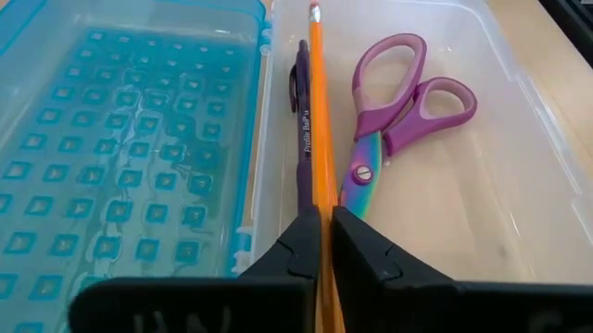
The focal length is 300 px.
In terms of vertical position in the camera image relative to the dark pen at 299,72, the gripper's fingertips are further down.
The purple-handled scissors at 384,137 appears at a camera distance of 17 centimeters.
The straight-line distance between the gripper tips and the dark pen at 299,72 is 11 centimeters.
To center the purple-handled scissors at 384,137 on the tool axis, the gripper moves 4 centimeters to the right and 1 centimeter up.
